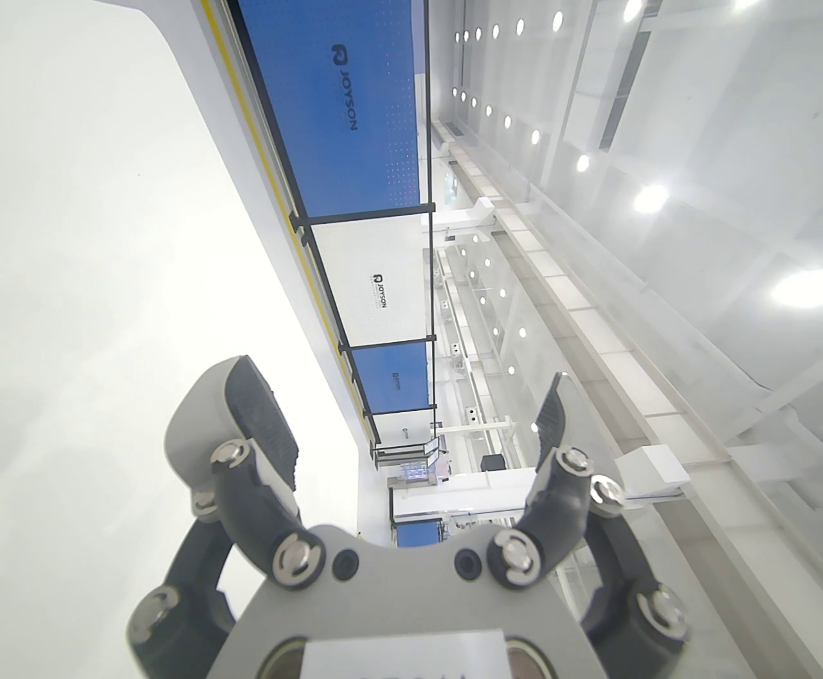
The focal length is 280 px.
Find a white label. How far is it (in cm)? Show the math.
Location: (464, 654)
Opposite edges: (304, 654), (506, 654)
Size in pixels = 506 - 304 = 202 px
Actual size ≈ 3.3 cm
Depth = focal length × actual size / size in pixels = 280 × 3.3 / 202 = 4.6 cm
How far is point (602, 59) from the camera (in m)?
3.459
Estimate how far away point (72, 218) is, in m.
0.166
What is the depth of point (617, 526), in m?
0.073
